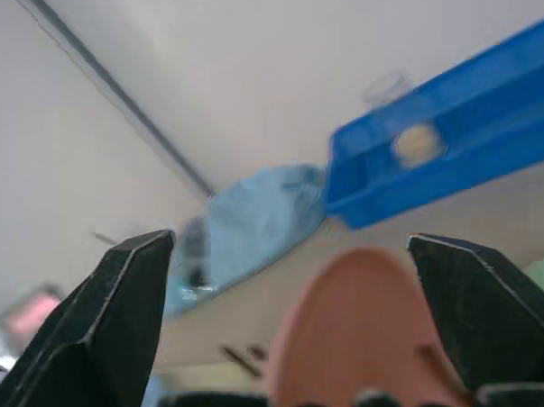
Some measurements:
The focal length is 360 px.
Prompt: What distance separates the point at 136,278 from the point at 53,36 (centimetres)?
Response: 105.9

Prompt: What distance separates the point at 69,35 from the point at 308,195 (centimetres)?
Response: 77.0

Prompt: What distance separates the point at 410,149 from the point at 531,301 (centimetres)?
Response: 50.0

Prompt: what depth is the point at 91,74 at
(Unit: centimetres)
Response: 91.8

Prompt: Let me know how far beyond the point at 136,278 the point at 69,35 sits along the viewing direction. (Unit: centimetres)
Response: 80.8

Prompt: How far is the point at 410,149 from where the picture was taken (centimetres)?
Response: 52.8

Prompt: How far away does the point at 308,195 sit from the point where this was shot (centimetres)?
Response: 57.8

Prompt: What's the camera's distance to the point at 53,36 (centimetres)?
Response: 87.8

